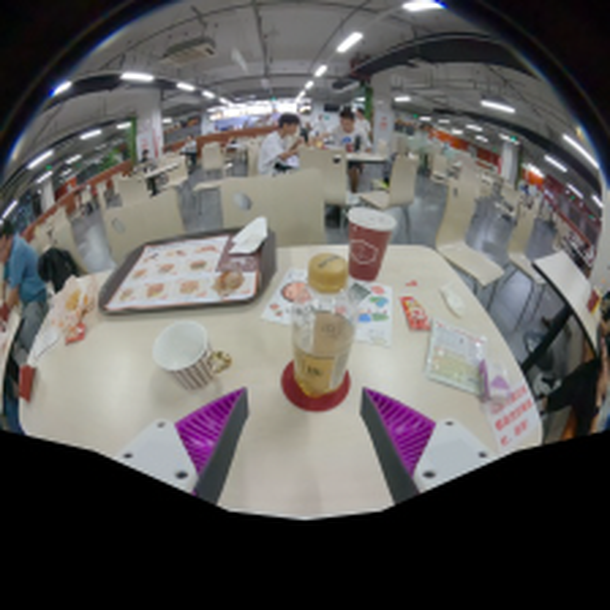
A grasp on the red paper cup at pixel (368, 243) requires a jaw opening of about 6.9 centimetres.
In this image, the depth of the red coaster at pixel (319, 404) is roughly 27.8 centimetres.
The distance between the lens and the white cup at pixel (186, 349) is 31.2 centimetres.
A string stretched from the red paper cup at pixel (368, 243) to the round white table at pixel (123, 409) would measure 48.7 centimetres.
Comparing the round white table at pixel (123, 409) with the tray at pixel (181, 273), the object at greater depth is the tray.
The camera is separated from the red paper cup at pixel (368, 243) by 40.1 centimetres.
